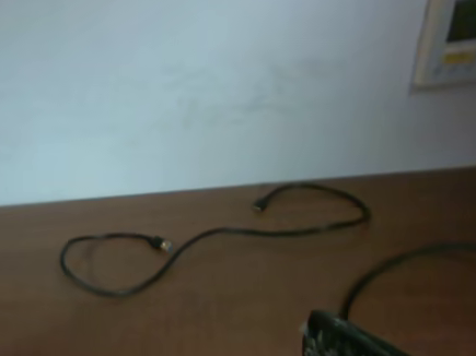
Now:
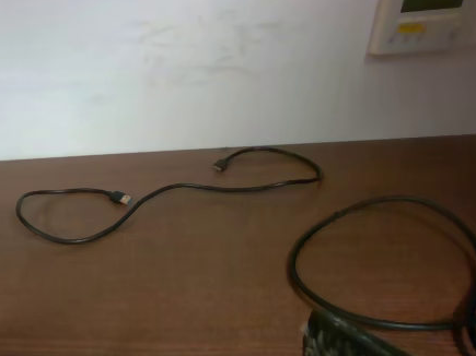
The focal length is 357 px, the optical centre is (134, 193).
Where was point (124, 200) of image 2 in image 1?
[164, 246]
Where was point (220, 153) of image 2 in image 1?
[259, 191]
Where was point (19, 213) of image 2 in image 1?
[62, 261]
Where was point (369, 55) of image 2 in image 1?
[413, 87]
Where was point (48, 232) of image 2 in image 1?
[93, 280]
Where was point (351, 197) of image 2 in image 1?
[403, 239]
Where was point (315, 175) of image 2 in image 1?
[361, 214]
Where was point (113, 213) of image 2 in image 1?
[154, 260]
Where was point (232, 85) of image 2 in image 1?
[269, 123]
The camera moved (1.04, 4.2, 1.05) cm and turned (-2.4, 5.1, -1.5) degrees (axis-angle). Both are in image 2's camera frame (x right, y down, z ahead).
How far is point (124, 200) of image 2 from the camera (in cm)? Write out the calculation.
Same point in image 1: (164, 246)
Lens distortion: small
With the camera's turn undone = (164, 246) rotated by (2.4, -5.1, 1.5) degrees = (131, 231)
Parallax in y = 231 - 200 = 31 px
Pixels from centre = 231 - 193 = 38 px
Depth = (focal length * move down - pixels from centre * move ahead) / parallax = (357 * 4.2 - 38 * 1.05) / 31 = (1499.4 - 39.9) / 31 = 1459.5 / 31 = 47.1 cm
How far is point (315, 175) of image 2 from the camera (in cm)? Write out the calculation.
Same point in image 1: (361, 214)
Lens distortion: small
With the camera's turn undone = (361, 214) rotated by (2.4, -5.1, 1.5) degrees = (318, 204)
Parallax in y = 204 - 175 = 29 px
Pixels from centre = 204 - 193 = 11 px
Depth = (focal length * move down - pixels from centre * move ahead) / parallax = (357 * 4.2 - 11 * 1.05) / 29 = (1499.4 - 11.55) / 29 = 1487.85 / 29 = 51.3 cm
